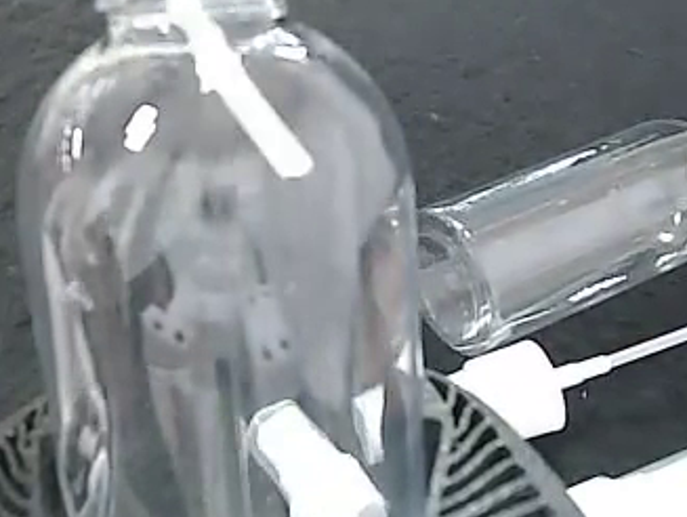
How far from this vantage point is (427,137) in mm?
327

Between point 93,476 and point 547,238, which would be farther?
point 547,238

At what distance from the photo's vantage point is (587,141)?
324 millimetres

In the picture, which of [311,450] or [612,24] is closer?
[311,450]

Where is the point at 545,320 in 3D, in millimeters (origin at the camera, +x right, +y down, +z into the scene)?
(55, 17, 266)

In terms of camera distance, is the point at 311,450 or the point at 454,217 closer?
the point at 311,450

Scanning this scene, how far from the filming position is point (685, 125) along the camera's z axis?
276 mm

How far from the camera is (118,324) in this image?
13.1 cm

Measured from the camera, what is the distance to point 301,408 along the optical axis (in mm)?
135

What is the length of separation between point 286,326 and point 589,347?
15.4cm

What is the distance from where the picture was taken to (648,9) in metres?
0.384

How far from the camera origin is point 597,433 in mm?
246

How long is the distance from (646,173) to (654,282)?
0.036 metres

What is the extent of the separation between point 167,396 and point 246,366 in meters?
0.012

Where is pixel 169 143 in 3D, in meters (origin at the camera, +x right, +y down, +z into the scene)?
(-0.023, -0.015, 0.125)

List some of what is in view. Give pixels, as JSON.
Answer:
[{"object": "clear bottle", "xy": [221, 291]}]

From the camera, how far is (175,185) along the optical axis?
0.411ft

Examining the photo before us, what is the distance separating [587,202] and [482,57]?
12.2 centimetres
